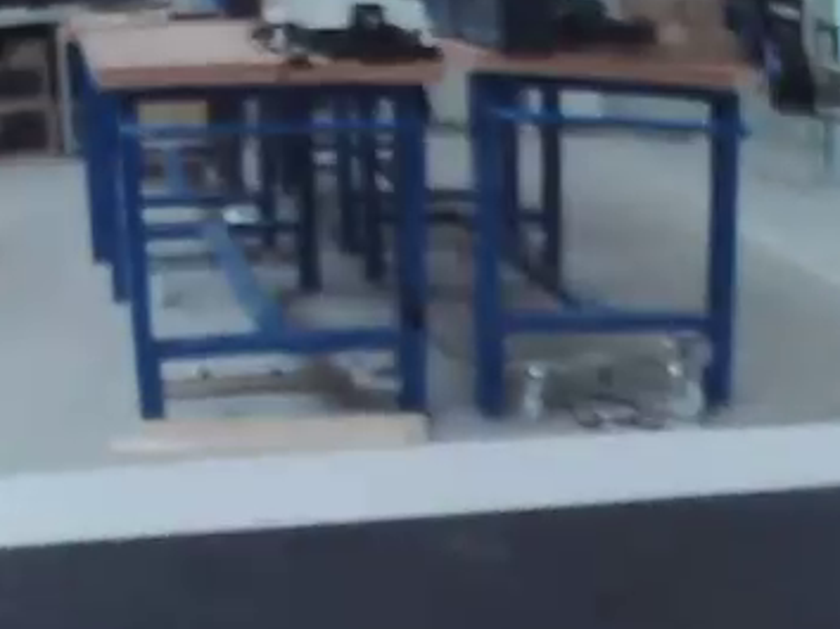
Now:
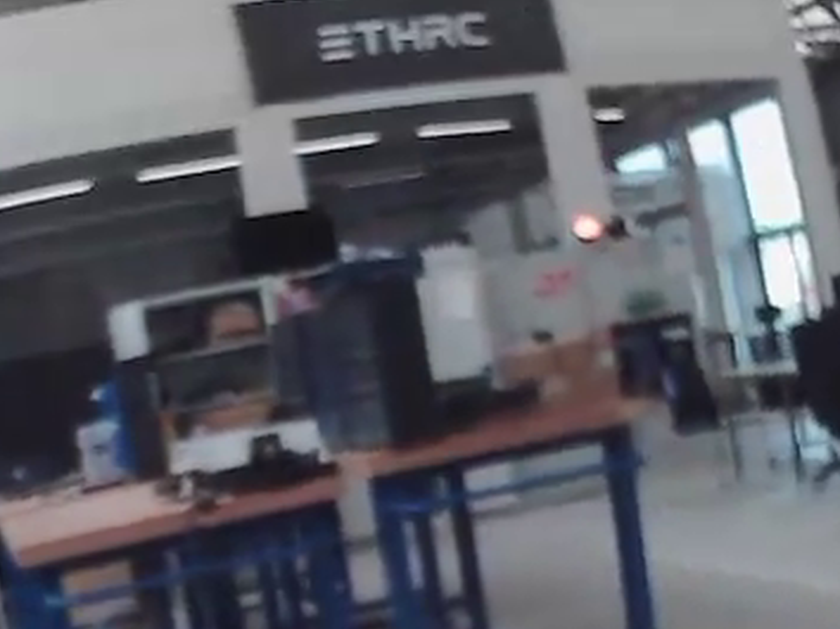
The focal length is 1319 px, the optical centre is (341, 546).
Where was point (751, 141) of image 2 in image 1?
out of view
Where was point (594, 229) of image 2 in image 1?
out of view
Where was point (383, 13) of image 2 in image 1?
out of view
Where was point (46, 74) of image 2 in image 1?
out of view
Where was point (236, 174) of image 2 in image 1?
out of view
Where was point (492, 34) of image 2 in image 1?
out of view
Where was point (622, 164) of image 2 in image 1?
out of view
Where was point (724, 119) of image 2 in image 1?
out of view
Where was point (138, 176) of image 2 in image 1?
out of view
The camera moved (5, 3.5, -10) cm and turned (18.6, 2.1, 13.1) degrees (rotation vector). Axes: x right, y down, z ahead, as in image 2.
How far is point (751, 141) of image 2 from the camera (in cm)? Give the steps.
Same point in image 1: out of view, so can't triangulate
Estimated depth ~ 802.9 cm
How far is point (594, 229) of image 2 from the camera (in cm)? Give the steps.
Same point in image 1: out of view, so can't triangulate
Estimated depth ~ 781.7 cm
